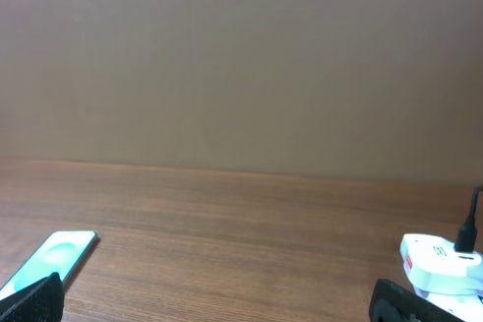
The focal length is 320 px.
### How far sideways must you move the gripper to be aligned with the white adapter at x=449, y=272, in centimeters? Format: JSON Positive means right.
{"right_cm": 21.2}

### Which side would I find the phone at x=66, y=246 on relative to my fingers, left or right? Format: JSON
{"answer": "left"}

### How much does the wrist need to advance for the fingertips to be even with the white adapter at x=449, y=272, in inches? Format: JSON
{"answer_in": 6.2}

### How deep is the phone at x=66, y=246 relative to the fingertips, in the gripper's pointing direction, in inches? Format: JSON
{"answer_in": 10.7}

